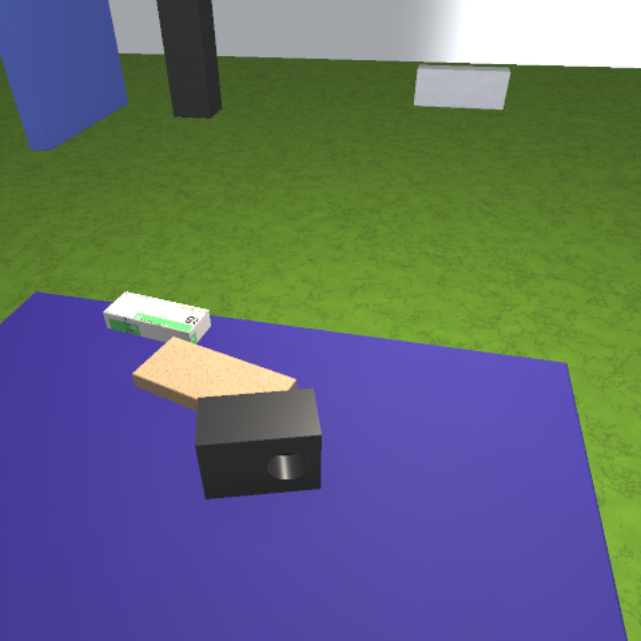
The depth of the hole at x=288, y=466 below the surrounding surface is 0.024 m.
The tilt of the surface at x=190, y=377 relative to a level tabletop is 0 deg.
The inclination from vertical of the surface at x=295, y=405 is 90 deg.
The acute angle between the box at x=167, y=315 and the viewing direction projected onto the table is 71 deg.
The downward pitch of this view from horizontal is 37 deg.
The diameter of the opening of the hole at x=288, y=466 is 0.033 m.
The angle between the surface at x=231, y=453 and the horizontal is 90 deg.
